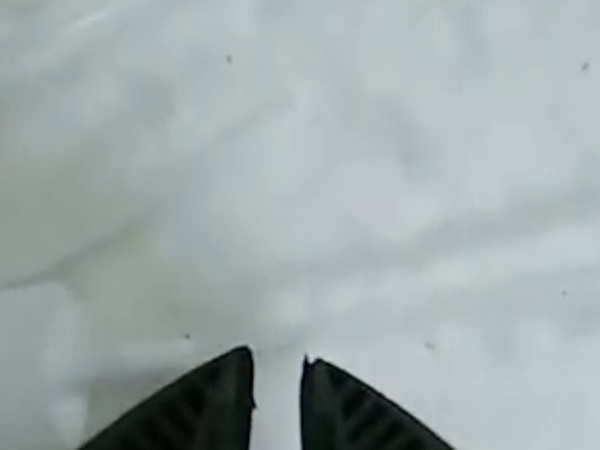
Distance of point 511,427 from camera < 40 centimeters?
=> Yes.
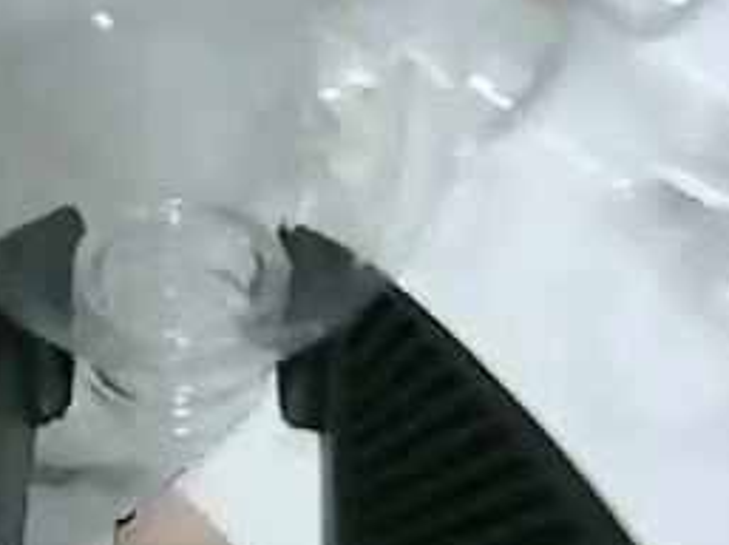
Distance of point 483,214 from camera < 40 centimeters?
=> Yes.
